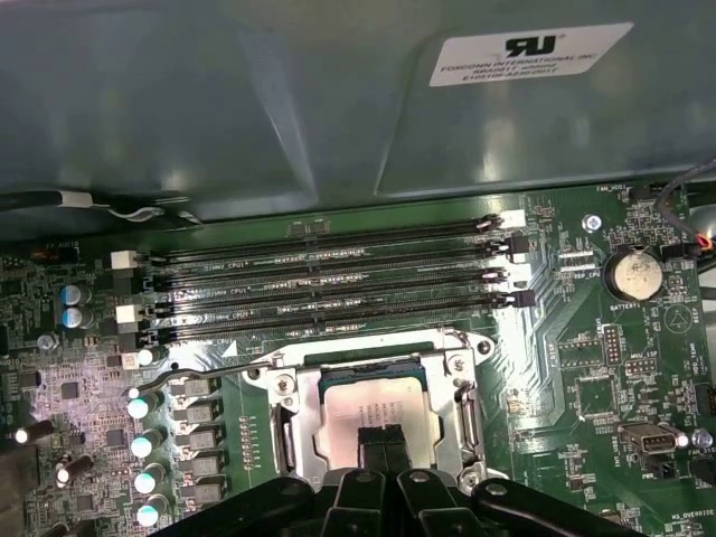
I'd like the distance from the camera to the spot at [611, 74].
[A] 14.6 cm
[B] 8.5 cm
B
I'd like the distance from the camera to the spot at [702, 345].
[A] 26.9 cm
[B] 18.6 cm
B
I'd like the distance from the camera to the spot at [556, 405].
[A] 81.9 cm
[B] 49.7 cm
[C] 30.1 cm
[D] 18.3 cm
D
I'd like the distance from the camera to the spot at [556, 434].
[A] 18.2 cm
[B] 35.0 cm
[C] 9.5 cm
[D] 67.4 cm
A
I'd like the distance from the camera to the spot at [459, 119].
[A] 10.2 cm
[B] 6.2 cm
A
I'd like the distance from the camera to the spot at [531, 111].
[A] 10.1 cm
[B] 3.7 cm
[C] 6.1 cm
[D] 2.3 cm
A
